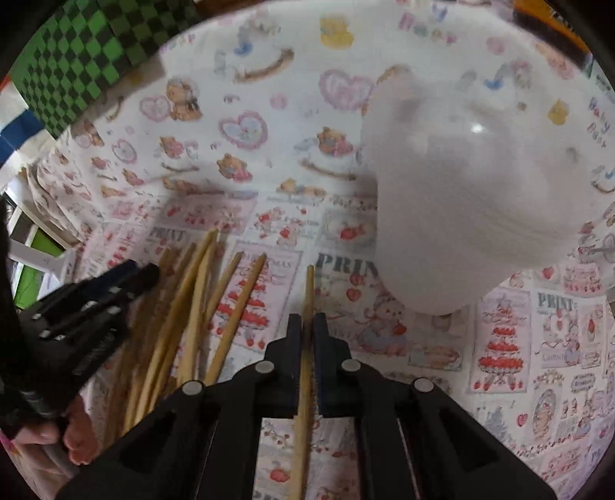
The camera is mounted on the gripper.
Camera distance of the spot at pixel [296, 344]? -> 9.3 cm from the camera.
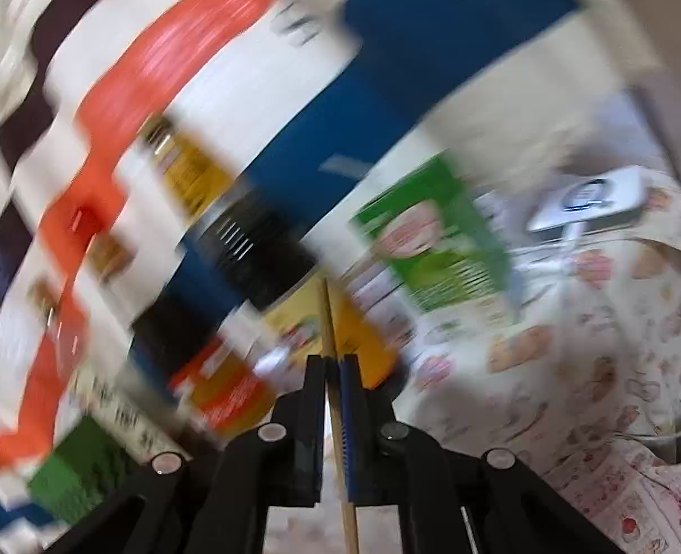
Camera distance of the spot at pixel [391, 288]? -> 31.1 cm from the camera.
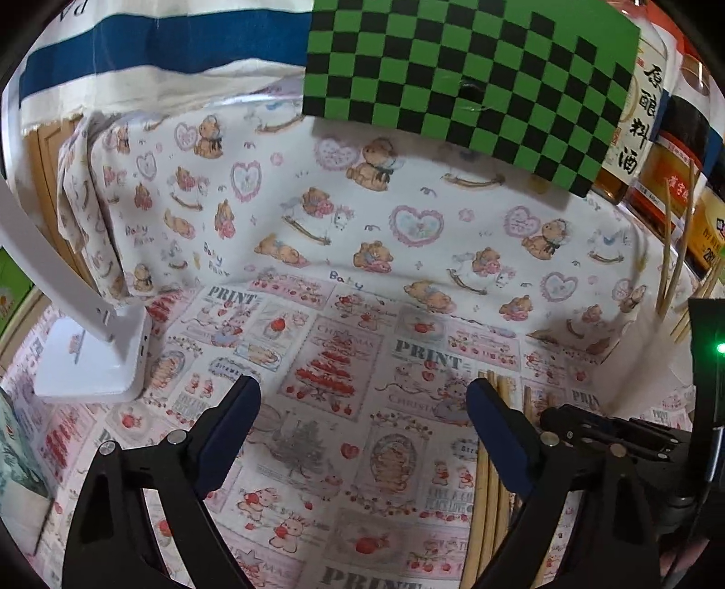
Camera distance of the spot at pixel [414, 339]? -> 21.5 cm from the camera.
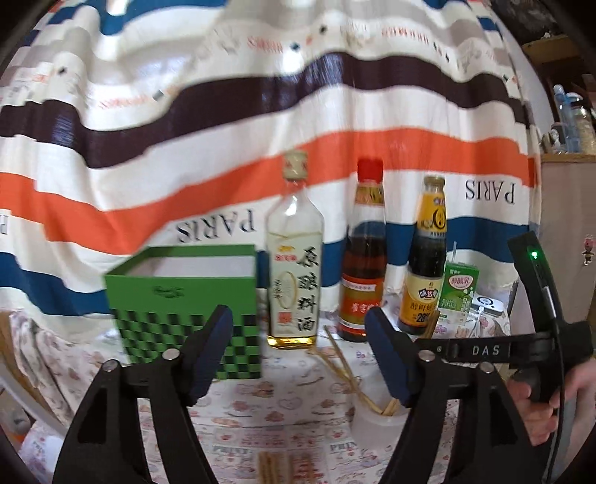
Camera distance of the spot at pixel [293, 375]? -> 26.9 cm from the camera.
